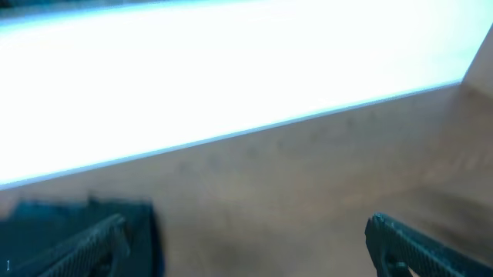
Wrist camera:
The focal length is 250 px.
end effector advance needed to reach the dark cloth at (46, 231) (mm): 213
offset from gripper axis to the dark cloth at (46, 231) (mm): left 317, down 230
